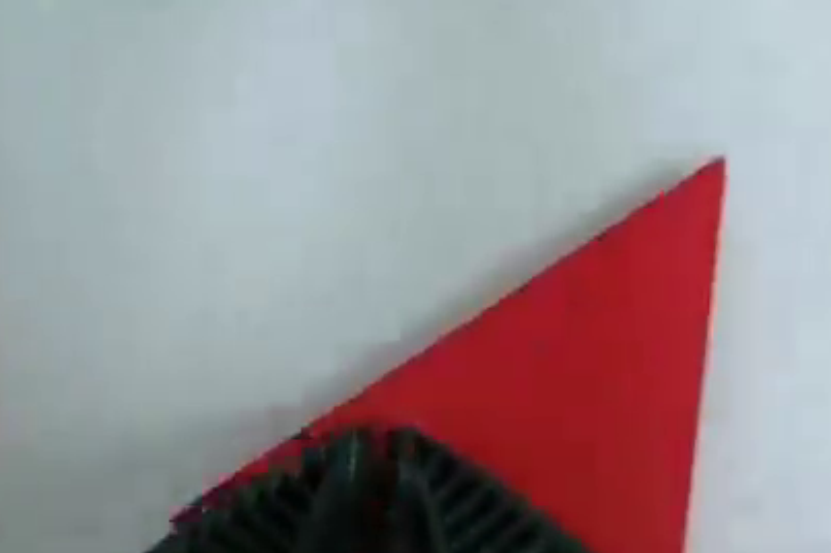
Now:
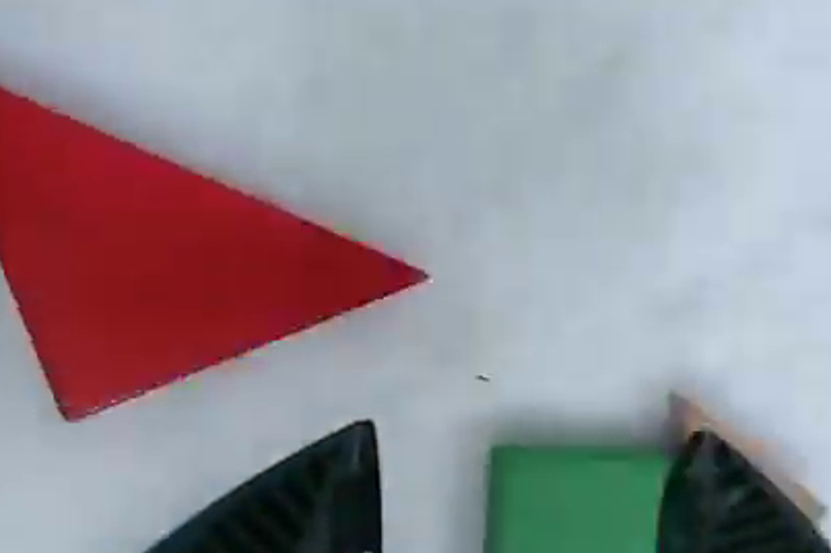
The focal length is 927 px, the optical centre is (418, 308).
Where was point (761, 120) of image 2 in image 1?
out of view
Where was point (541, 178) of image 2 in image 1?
out of view
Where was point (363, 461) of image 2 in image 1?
on the gripper
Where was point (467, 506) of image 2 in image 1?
out of view
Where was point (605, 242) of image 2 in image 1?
out of view
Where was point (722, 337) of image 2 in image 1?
out of view
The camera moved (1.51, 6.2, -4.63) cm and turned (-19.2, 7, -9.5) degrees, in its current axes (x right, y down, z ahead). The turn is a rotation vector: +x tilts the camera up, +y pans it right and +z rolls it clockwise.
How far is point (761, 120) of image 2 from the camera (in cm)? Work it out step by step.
Match in image 1: out of view, so can't triangulate
Estimated depth ≈ 17.5 cm
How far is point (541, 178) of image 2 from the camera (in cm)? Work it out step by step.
Match in image 1: out of view, so can't triangulate
Estimated depth ≈ 17.2 cm
